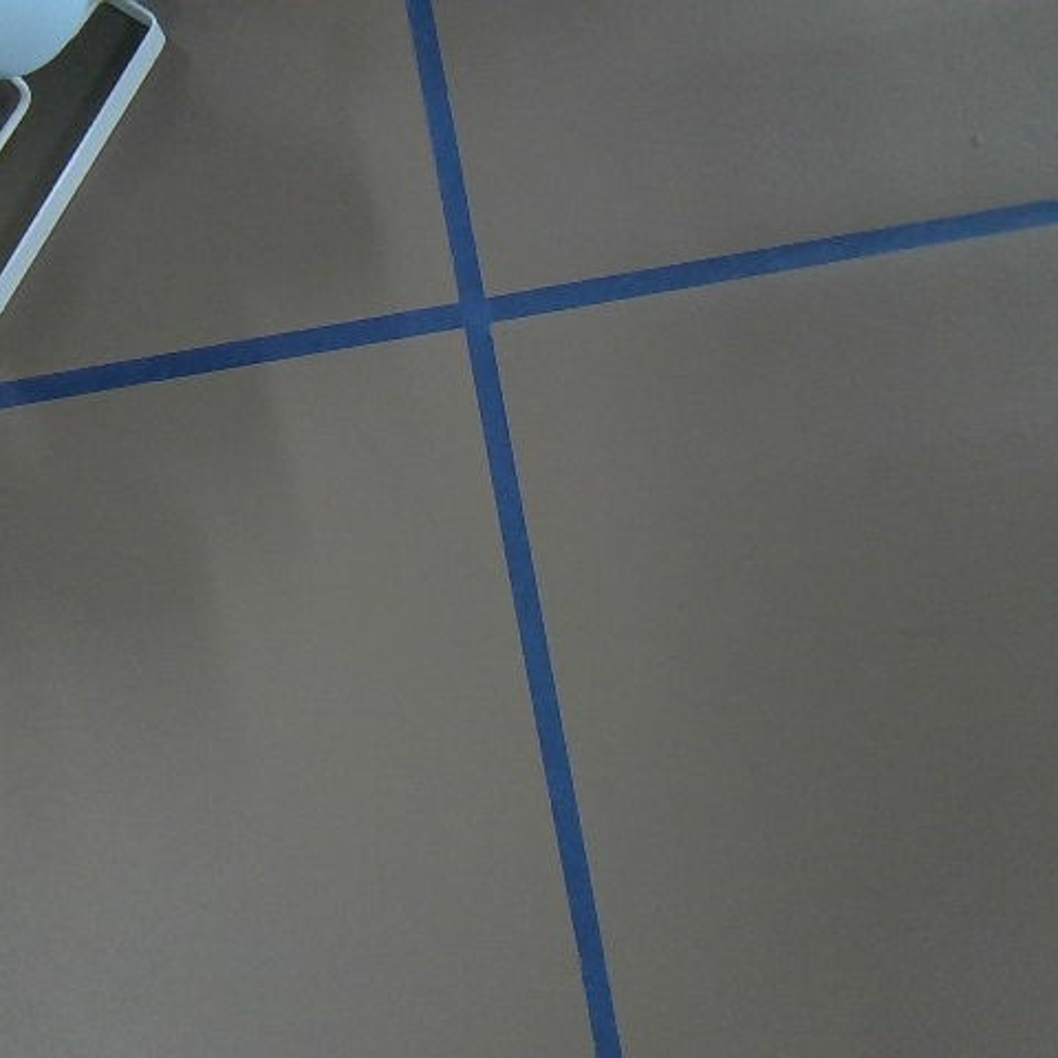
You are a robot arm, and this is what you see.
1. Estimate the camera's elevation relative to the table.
40 centimetres.
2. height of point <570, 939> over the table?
0 centimetres.
